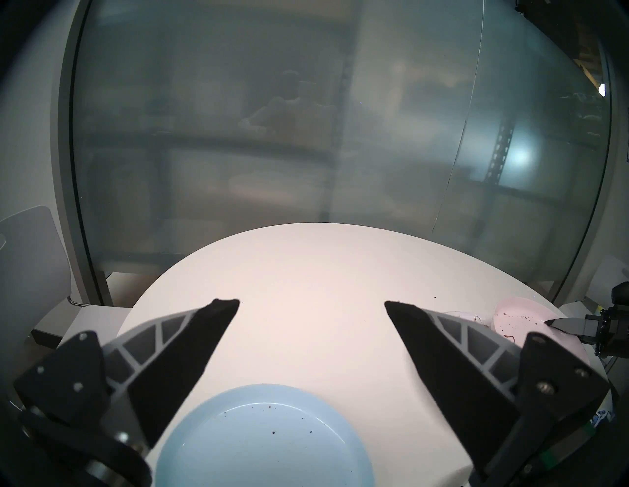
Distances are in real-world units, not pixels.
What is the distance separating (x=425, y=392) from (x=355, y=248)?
1.327 ft

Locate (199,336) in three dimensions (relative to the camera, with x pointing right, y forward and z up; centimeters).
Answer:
(-4.1, 8.3, -3.4)

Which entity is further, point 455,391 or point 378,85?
point 378,85

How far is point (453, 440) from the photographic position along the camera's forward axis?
0.215 meters

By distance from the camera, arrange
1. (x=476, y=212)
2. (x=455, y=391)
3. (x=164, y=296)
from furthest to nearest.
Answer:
(x=476, y=212) > (x=164, y=296) > (x=455, y=391)

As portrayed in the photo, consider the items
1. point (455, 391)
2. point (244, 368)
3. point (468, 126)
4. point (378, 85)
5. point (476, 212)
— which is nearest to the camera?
point (455, 391)

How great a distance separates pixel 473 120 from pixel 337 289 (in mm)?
858

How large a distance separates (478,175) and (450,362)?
3.609 feet

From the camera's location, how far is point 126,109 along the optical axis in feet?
2.080

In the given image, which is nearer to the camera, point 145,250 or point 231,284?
point 231,284

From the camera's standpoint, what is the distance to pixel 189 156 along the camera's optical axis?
73.4 centimetres

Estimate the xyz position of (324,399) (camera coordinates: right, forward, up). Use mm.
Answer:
(14, 254, -177)

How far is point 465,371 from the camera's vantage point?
0.202ft

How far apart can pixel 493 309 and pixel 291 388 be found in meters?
0.462

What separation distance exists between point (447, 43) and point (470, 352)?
1.025 m

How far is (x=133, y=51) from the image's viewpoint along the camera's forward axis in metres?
0.562

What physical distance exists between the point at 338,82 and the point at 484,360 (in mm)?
838

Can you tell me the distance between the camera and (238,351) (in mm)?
293

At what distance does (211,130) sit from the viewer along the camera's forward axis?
711 millimetres

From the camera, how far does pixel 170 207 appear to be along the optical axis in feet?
2.601

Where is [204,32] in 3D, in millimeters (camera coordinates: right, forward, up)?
(-319, 583, 617)

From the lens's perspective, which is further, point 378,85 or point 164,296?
point 378,85

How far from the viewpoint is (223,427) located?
0.678 feet
